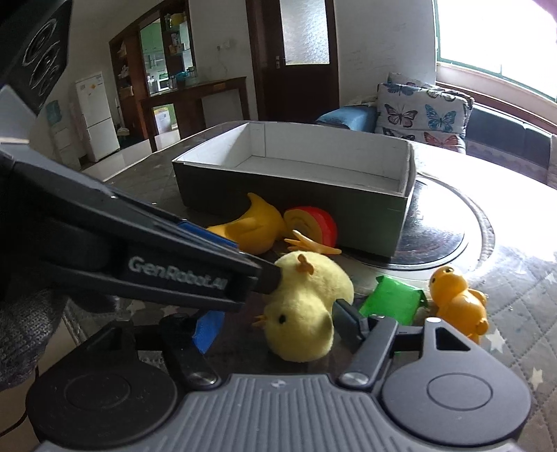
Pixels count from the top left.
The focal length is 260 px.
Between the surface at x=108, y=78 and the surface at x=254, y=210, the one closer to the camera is the surface at x=254, y=210.
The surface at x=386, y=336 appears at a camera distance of 7.9 cm.
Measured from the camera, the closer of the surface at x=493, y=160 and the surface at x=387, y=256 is the surface at x=387, y=256.
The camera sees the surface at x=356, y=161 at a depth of 38.6 cm.
